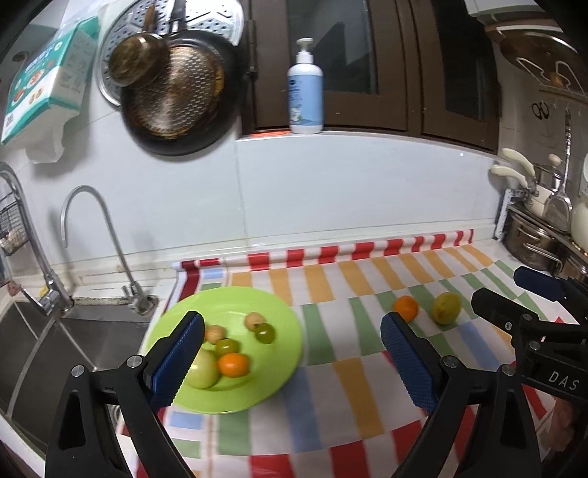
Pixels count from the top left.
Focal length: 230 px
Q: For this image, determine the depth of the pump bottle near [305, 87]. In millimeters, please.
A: 335 millimeters
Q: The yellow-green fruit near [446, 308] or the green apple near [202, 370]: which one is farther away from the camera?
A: The yellow-green fruit
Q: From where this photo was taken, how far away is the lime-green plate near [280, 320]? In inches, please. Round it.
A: 12 inches
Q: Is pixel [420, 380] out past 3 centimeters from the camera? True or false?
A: True
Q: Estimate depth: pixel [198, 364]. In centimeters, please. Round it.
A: 21 centimeters
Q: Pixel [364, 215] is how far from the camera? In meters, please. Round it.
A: 0.46 meters
